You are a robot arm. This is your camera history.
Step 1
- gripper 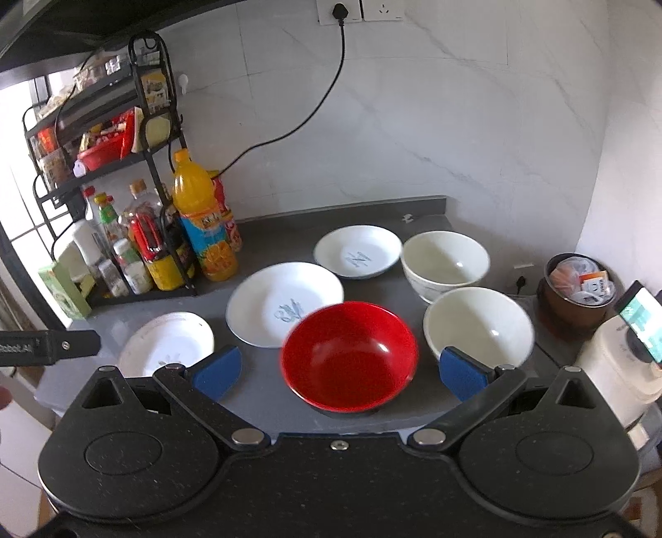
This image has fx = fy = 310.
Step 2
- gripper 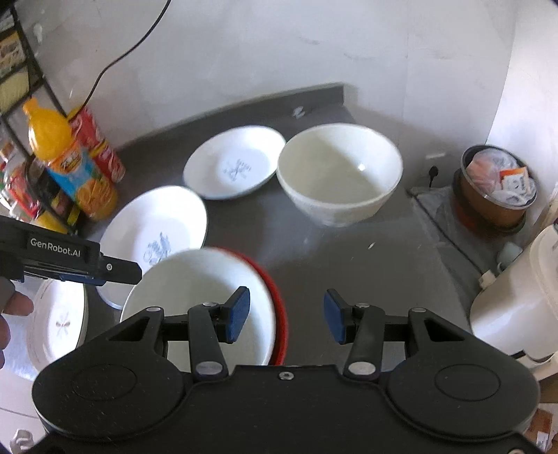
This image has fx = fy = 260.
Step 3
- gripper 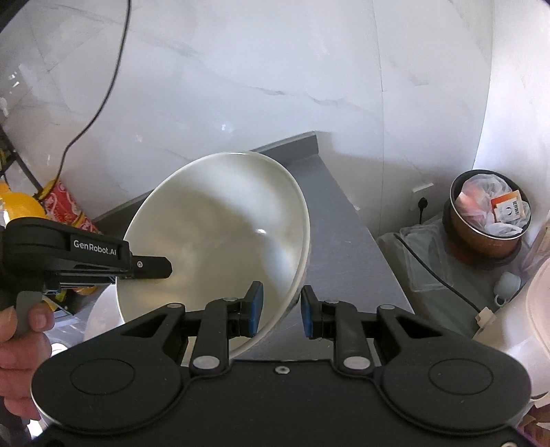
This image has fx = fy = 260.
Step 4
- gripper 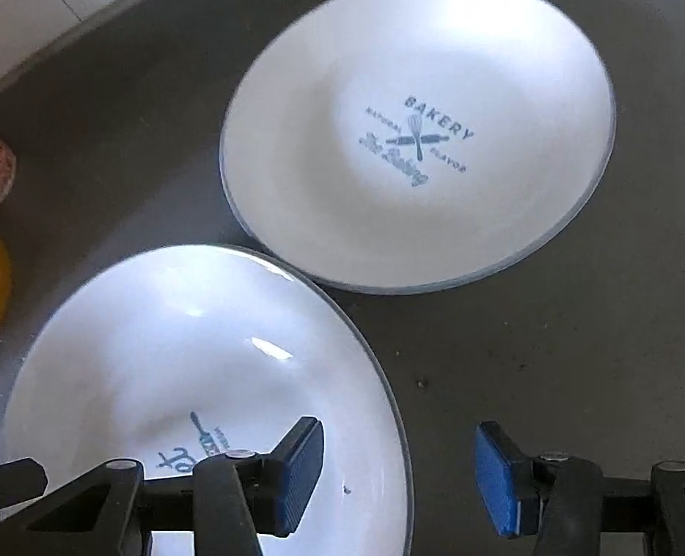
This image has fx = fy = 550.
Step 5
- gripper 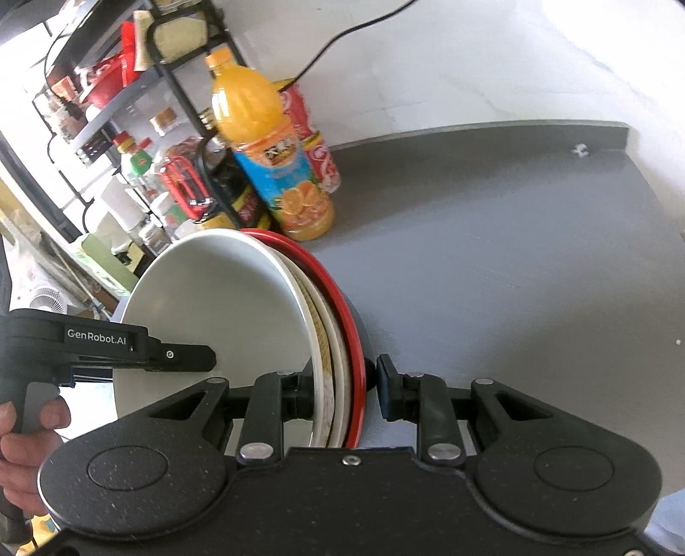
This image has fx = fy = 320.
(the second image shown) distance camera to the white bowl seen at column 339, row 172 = 36.9 centimetres
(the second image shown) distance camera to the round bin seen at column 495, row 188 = 46.5 centimetres
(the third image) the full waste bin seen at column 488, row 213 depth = 44.0 centimetres
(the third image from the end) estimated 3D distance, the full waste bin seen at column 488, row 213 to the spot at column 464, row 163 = 30.6 centimetres
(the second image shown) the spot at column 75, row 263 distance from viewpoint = 12.1 centimetres
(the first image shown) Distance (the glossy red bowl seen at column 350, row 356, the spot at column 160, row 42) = 68.5 centimetres
